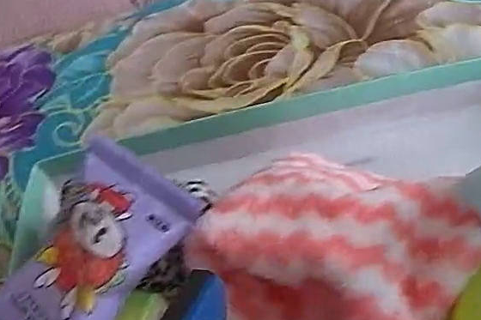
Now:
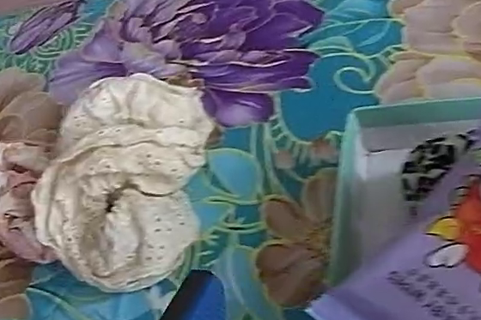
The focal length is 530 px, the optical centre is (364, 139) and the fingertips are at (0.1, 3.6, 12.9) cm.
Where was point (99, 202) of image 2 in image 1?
out of view
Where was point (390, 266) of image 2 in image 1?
[11, 290]
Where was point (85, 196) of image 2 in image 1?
out of view
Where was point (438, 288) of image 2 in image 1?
[35, 305]
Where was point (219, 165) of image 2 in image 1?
out of view
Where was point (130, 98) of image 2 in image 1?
out of view
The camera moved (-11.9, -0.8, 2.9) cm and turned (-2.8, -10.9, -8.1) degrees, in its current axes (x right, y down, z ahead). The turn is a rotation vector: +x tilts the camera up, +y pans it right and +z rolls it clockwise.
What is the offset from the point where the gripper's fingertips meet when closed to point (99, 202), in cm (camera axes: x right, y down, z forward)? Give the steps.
Match in image 1: out of view, so can't triangulate
Depth ~ 23.1 cm
Right of the camera ~ -12.8 cm
Down from the camera ~ 3.0 cm
Offset = (right, down, depth) - fingertips = (-12.8, 3.0, 23.1) - (0.1, 3.6, 12.9) = (-12.9, -0.6, 10.2) cm
Between the fingers? no
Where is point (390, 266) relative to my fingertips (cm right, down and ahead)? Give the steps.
Match in image 1: (11, 290)
Lens distortion: too large to triangulate
Depth ~ 16.7 cm
Right of the camera = (x - centre x) * depth / focal length = (390 - 364) * 16.7 / 530 = 0.8 cm
Down from the camera = (y - centre y) * depth / focal length = (266 - 139) * 16.7 / 530 = 4.0 cm
Offset = (right, down, depth) - fingertips = (0.8, 4.0, 16.7) - (0.1, 3.6, 12.9) = (0.7, 0.4, 3.8) cm
Between the fingers? no
